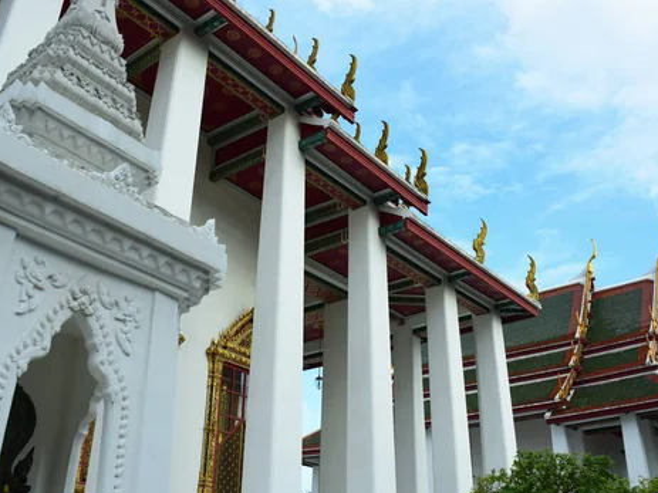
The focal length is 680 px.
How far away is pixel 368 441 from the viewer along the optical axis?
728 centimetres

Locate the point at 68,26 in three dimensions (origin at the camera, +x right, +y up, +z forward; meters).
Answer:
(-1.00, 0.84, 2.59)

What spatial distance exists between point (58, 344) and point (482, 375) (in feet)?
30.1

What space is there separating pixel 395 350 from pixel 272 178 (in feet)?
19.3

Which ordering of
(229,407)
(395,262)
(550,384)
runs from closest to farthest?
(229,407), (395,262), (550,384)

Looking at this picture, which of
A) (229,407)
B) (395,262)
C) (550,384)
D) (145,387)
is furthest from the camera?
(550,384)

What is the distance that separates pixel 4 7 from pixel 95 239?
3.77 metres

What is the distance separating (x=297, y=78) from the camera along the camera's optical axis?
24.1 ft

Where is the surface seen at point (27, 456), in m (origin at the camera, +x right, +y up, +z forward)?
(-1.04, -0.72, 2.32)

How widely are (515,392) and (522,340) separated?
1696 mm

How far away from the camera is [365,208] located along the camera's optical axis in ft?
28.8

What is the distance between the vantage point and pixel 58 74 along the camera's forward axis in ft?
7.81

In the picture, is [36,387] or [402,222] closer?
[36,387]

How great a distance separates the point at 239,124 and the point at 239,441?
12.9 ft

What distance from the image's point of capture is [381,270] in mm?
8488

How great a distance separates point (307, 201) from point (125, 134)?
6.88m

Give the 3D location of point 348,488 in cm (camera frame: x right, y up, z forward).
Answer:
(21, -259, 723)

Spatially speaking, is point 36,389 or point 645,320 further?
point 645,320

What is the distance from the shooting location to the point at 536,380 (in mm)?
16646

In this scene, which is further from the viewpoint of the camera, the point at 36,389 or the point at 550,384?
the point at 550,384

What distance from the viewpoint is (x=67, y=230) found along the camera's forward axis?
1.99 metres

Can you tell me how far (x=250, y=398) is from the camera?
6226 mm

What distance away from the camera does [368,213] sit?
873 cm
